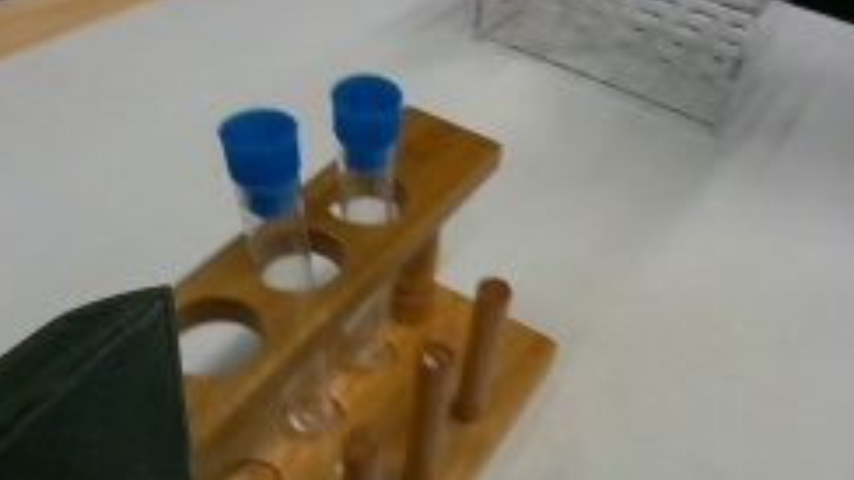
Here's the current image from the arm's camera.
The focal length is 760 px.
What is the depth value of the blue cap at column 365, row 92, in inches? Roughly is fine. Number only.
7

